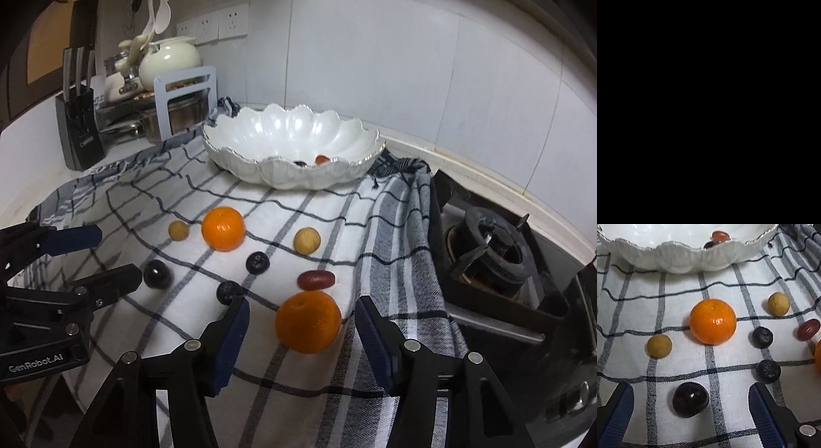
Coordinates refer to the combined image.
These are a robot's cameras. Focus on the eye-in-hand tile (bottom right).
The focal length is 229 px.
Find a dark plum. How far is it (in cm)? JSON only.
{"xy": [689, 402], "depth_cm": 16.2}
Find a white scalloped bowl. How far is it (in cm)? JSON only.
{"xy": [686, 257], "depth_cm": 24.6}
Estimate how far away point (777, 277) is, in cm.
28.7
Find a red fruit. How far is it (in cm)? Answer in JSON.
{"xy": [720, 235], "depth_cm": 35.6}
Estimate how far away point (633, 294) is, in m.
0.280
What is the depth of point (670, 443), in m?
0.156
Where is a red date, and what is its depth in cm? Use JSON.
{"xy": [808, 329], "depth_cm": 21.6}
